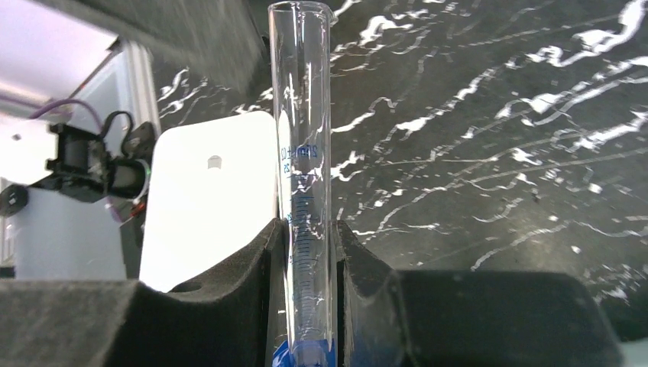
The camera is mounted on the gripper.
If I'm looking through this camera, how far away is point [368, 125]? ~351 mm
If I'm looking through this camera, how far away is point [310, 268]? ~132 mm
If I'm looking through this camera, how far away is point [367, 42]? ~369 mm
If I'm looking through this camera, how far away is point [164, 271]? ~454 mm
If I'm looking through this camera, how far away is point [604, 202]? ~246 mm
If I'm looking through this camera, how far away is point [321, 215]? ~131 mm
